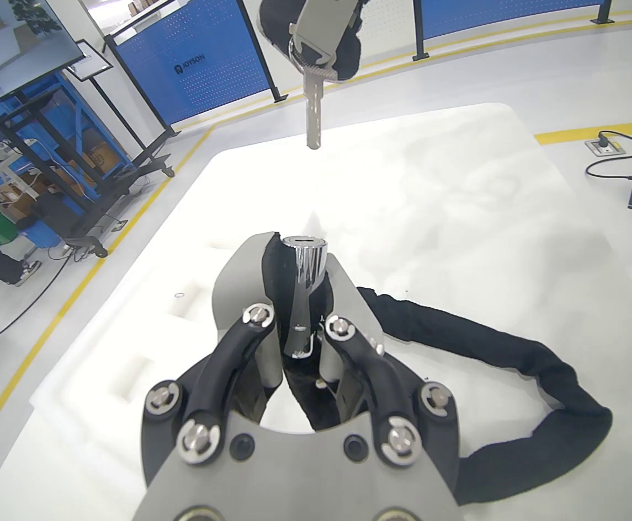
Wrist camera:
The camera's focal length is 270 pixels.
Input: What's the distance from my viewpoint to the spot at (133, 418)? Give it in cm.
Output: Relative to the camera, the spot at (133, 418) sits at a depth of 20.1 centimeters.
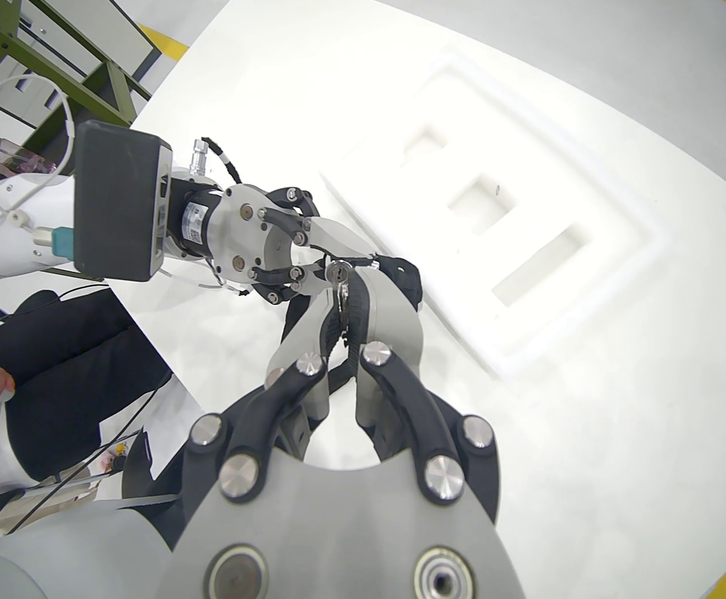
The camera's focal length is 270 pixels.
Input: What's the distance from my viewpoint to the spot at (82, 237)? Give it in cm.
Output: Relative to the camera, the spot at (82, 237) sits at a depth of 12.3 centimeters.
